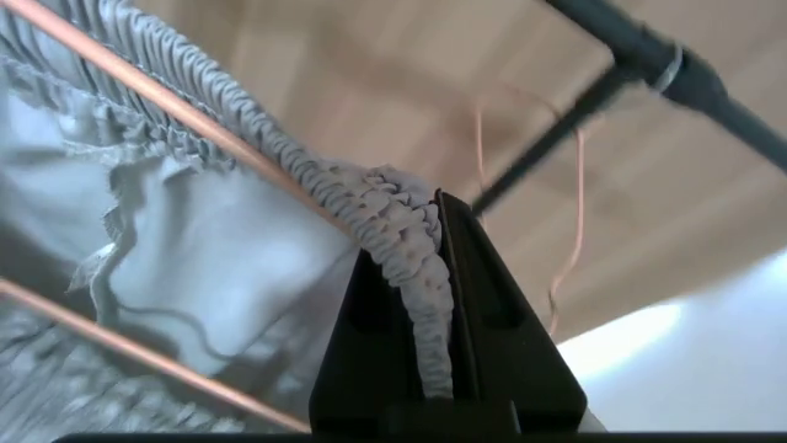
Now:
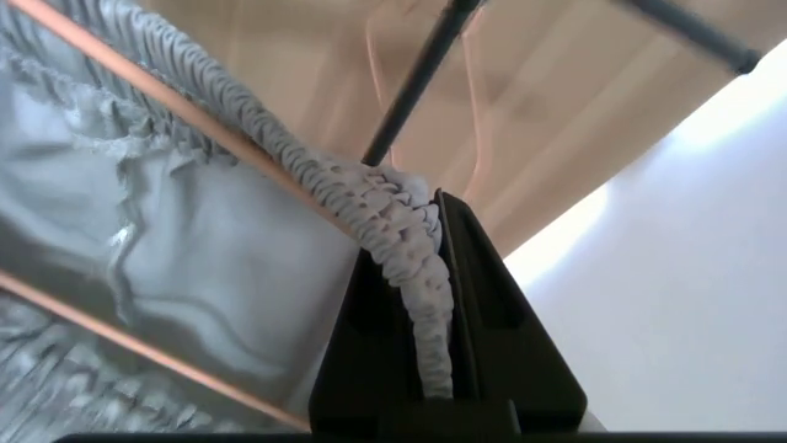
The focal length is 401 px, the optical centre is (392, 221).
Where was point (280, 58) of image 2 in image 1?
[392, 117]
